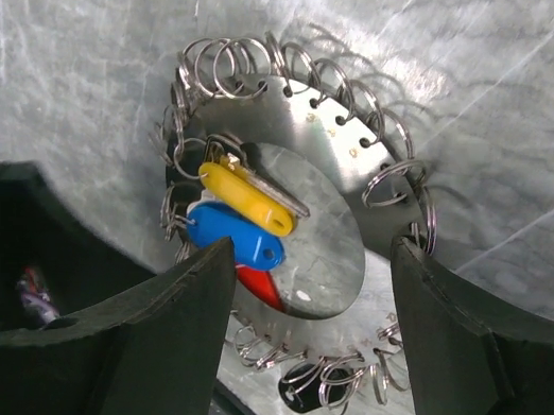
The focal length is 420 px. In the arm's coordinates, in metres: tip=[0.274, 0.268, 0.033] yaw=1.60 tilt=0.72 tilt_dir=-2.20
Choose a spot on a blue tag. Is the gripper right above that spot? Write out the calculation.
Blue tag: at (258, 249)
Where the gripper would land: (345, 220)
Error right in the image ≈ -0.040 m
Error up in the image ≈ -0.023 m
Image right, in the arm's axes = (cos(yaw), sin(yaw)) = (cos(1.60), sin(1.60)) = (-0.029, 1.000)
Image up, in the arm's axes = (-sin(yaw), cos(yaw)) = (-1.000, -0.029)
Move = error right · image right + error up · image up = -0.040 · (-0.029, 1.000) + (-0.023) · (-1.000, -0.029) = (0.024, -0.039) m
New position = tip + move = (0.274, 0.268) + (0.024, -0.039) = (0.298, 0.229) m
Distance to move = √(0.024² + (-0.039)²) = 0.046 m
Lined up (within 0.02 m)? 0.046 ≥ 0.02, so no
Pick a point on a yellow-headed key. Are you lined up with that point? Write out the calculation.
Yellow-headed key: at (229, 188)
Where the gripper would land: (345, 220)
Error right in the image ≈ -0.050 m
Error up in the image ≈ 0.005 m
Image right, in the arm's axes = (cos(yaw), sin(yaw)) = (cos(1.60), sin(1.60)) = (-0.029, 1.000)
Image up, in the arm's axes = (-sin(yaw), cos(yaw)) = (-1.000, -0.029)
Move = error right · image right + error up · image up = -0.050 · (-0.029, 1.000) + 0.005 · (-1.000, -0.029) = (-0.004, -0.050) m
New position = tip + move = (0.274, 0.268) + (-0.004, -0.050) = (0.270, 0.218) m
Distance to move = √((-0.004)² + (-0.050)²) = 0.050 m
Lined up (within 0.02 m)? 0.050 ≥ 0.02, so no
